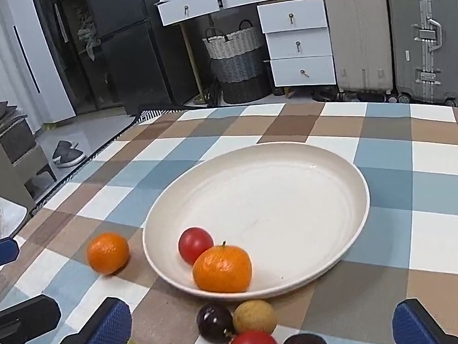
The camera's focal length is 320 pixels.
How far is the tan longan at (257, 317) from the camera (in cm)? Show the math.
Real size ≈ 2.9 cm
Opposite edges: (233, 317), (276, 317)
Size in the image = 276 - 233 = 43 px
Depth = focal length * real size / size in the image = 320 * 2.9 / 43 = 21.6 cm
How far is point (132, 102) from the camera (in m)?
2.30
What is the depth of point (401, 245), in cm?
25.4
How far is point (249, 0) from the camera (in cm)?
154.2
